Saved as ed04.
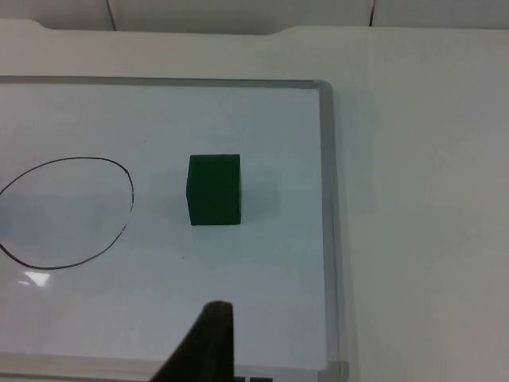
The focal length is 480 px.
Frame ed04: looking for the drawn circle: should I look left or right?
Left
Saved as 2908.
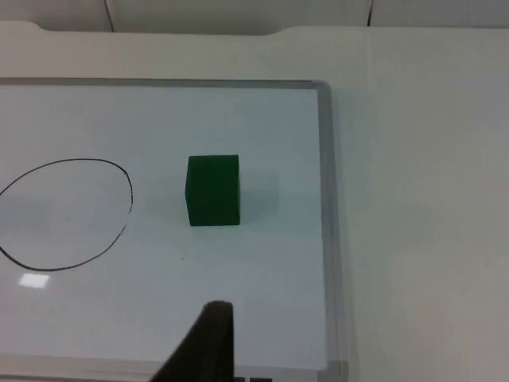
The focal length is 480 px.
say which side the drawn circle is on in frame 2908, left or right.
Left
